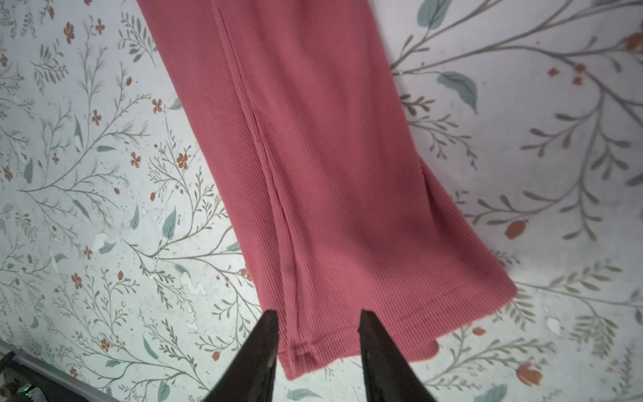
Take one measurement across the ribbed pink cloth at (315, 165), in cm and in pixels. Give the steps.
Real size ~ 13.2 cm
Edges: (224, 202), (408, 129)
Apparent size = sqrt((408 - 224)**2 + (202 - 129)**2) = 198 px
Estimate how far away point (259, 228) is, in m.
0.156
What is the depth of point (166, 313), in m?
0.224
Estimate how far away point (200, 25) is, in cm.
15.7
